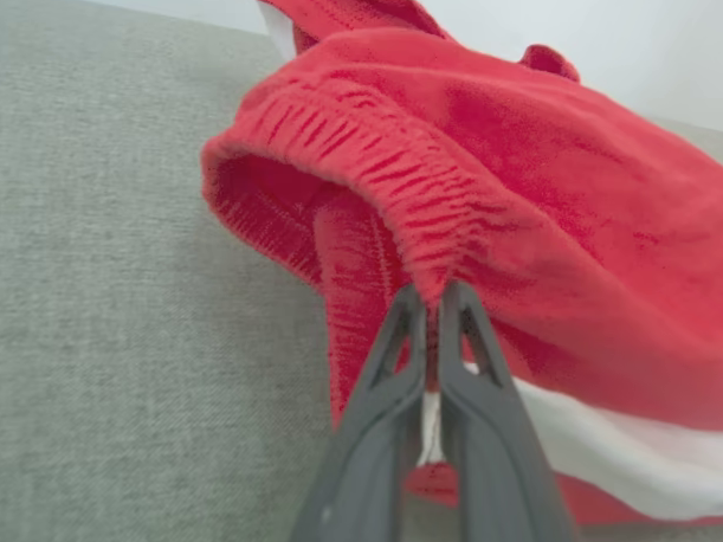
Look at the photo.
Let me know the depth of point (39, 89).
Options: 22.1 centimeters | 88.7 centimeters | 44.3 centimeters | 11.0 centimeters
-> 22.1 centimeters
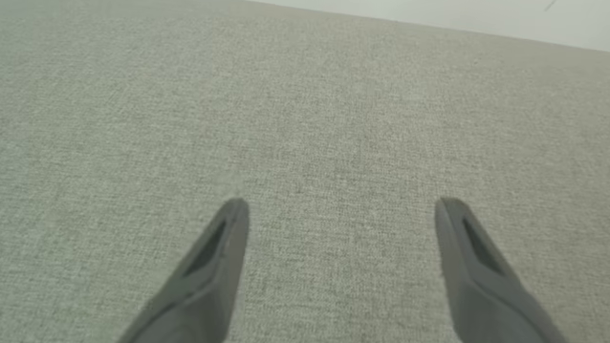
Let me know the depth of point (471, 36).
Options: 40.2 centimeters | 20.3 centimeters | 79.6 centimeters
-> 40.2 centimeters
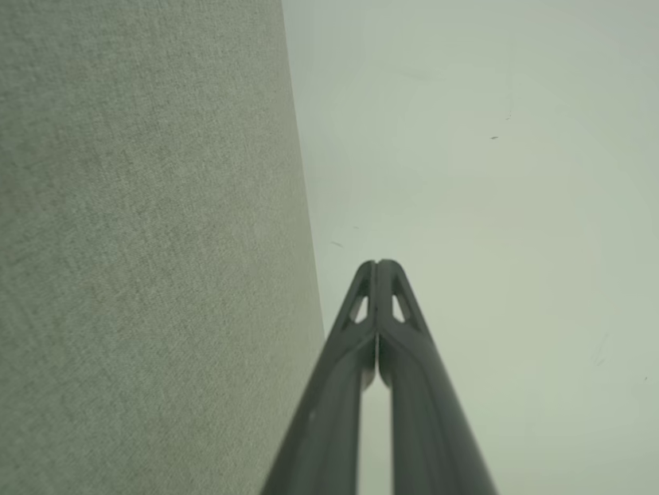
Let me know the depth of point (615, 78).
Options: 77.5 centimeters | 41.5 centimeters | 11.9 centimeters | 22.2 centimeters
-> 41.5 centimeters
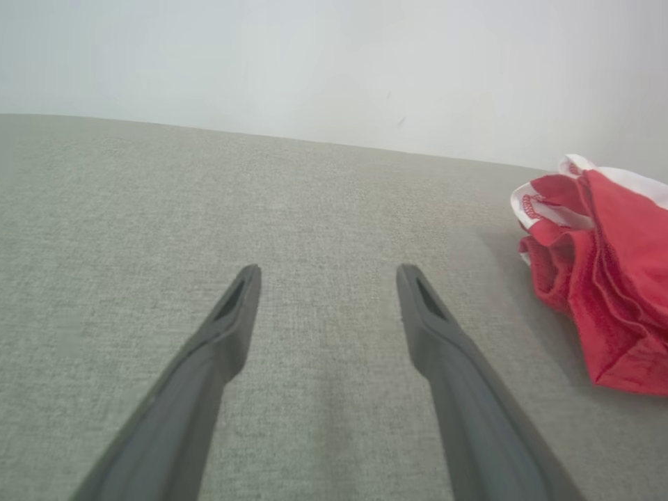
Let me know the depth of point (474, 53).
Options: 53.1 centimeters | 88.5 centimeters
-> 53.1 centimeters
